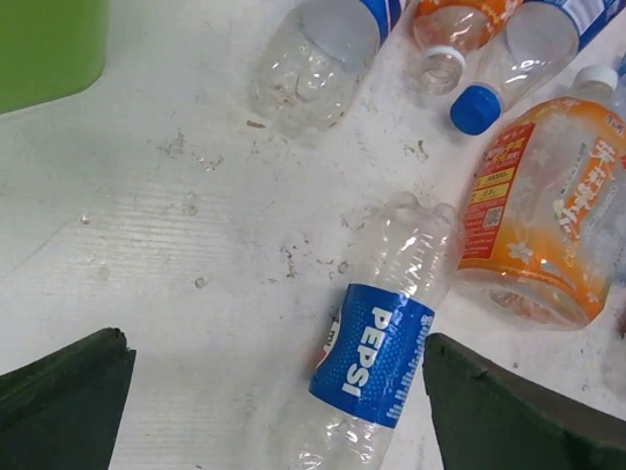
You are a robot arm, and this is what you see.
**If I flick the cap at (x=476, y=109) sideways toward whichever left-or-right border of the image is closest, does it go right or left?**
right

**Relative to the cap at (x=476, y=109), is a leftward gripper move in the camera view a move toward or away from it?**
away from

